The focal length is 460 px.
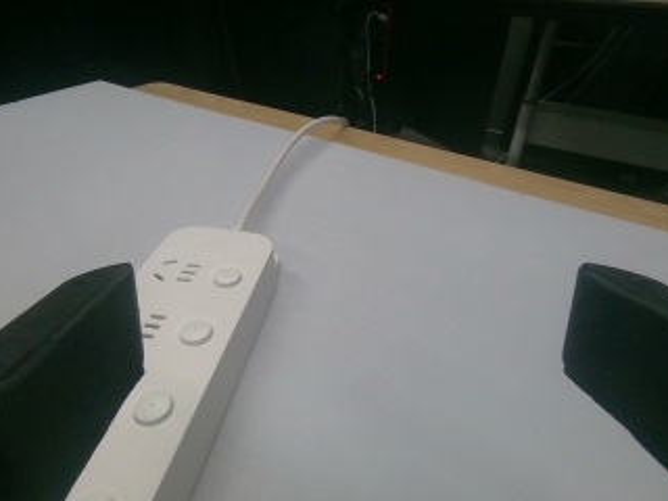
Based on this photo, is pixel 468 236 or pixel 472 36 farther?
pixel 472 36

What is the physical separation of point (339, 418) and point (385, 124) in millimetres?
2140

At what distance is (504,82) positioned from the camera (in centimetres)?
179.4

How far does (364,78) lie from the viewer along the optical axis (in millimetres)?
2141

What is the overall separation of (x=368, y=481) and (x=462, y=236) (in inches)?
8.26

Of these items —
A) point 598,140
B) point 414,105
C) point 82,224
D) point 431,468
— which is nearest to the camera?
point 431,468

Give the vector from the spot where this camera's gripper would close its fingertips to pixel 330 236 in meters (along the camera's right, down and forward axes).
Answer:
(-0.004, -0.017, 0.228)

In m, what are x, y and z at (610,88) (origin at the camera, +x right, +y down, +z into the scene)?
(1.020, -0.600, 1.745)

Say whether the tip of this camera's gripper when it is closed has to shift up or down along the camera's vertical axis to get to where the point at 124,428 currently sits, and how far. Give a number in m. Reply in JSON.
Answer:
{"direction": "down", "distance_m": 0.061}

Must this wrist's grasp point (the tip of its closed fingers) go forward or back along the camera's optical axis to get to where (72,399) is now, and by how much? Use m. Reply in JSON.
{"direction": "back", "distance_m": 0.047}

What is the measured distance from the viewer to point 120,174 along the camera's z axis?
408mm

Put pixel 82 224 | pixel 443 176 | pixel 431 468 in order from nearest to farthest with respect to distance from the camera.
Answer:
pixel 431 468, pixel 82 224, pixel 443 176

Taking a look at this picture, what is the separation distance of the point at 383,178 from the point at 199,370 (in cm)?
28.3

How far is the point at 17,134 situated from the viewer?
1.576 feet

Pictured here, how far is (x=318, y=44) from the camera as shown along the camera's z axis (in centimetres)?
189.5

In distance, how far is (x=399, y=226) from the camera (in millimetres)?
357

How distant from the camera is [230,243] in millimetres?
271

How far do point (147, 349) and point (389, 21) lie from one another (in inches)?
83.24

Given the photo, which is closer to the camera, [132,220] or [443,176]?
[132,220]

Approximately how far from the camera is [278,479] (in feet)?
0.612

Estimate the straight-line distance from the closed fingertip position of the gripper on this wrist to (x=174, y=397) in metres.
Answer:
0.108

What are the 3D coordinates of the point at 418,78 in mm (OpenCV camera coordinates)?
(373, -769, 2052)

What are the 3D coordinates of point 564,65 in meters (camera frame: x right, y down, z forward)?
(0.881, -0.709, 1.796)

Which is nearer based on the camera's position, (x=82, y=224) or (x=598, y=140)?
(x=82, y=224)

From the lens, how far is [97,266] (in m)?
0.293

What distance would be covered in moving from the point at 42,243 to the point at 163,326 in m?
0.170

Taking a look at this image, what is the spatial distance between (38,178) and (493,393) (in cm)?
41.0
